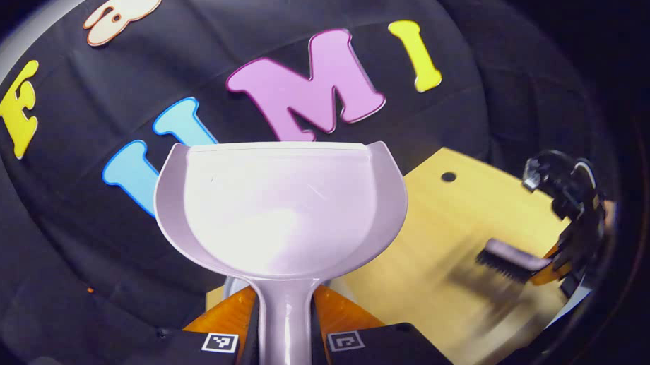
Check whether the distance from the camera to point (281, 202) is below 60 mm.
no
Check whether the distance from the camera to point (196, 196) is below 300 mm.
yes
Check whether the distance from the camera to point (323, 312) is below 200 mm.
yes
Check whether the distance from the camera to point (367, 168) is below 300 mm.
yes
